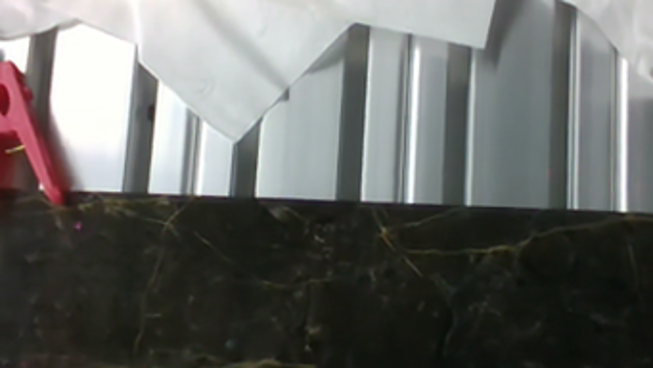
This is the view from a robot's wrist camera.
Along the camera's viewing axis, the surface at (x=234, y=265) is 31.6 centimetres out.
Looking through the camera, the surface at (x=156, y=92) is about 33.0 centimetres away.
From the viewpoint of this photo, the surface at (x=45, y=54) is 33.2 centimetres away.
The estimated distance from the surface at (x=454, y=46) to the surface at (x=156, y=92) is 11.5 centimetres.
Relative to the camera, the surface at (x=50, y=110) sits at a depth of 32.9 centimetres.
